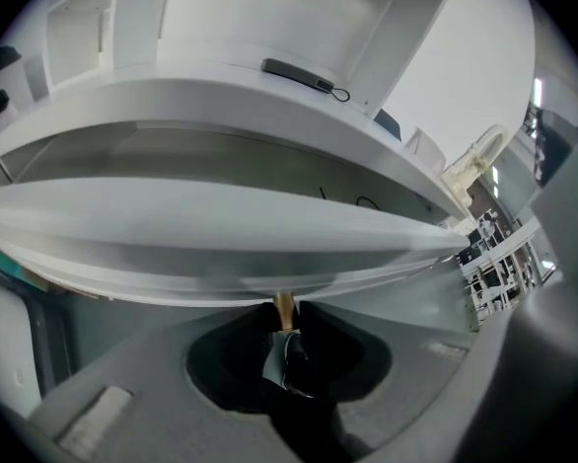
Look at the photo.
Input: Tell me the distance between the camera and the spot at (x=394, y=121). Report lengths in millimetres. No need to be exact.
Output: 539 millimetres
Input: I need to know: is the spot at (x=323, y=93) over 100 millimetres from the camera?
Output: yes
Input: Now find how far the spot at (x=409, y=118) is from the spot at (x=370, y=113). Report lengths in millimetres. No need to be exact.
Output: 477 millimetres
